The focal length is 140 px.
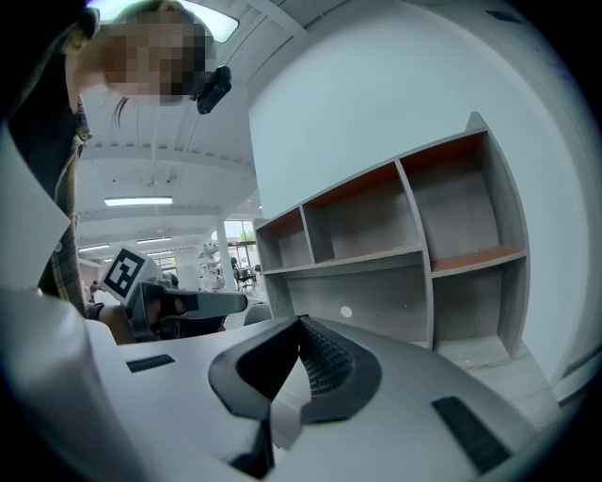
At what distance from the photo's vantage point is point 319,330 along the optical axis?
0.083 metres

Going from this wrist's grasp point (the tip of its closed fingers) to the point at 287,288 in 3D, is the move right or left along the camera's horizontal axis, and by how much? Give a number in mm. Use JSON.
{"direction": "left", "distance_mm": 67}

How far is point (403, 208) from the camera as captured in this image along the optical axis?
37.3cm

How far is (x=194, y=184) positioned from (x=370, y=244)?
3186 mm

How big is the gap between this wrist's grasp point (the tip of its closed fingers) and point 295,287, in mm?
615

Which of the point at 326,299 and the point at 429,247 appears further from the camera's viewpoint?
the point at 326,299

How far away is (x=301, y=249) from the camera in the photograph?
66.1 cm

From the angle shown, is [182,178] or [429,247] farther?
[182,178]

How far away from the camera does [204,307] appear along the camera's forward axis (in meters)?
0.137

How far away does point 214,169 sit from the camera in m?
2.054

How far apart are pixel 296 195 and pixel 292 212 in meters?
0.166

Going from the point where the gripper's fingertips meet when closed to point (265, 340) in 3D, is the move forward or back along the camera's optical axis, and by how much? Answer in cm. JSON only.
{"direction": "back", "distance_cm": 3.6}

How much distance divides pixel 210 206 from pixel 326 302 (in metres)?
3.988

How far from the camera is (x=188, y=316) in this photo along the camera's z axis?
0.419 ft

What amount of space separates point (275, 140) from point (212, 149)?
173.9cm

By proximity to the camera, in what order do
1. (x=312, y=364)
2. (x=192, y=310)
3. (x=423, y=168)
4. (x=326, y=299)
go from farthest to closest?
1. (x=326, y=299)
2. (x=423, y=168)
3. (x=192, y=310)
4. (x=312, y=364)

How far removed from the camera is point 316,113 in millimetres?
522

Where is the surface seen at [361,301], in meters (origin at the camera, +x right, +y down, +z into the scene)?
(0.225, 0.213, 0.487)

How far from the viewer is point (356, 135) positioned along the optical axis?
43.1cm

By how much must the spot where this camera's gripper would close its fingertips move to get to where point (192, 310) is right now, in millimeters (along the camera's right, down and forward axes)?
(-118, 22, 24)

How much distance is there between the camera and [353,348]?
61 millimetres

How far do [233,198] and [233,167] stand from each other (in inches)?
51.42

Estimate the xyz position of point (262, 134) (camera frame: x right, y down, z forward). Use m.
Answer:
(-0.256, -0.735, 0.786)

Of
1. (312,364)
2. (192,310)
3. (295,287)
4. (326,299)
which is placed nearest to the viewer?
(312,364)

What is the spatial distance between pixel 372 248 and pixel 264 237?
19.52 inches

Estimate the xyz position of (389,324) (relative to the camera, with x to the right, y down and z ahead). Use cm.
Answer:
(31.3, 28.1, 41.6)

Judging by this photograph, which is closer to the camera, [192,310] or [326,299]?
[192,310]
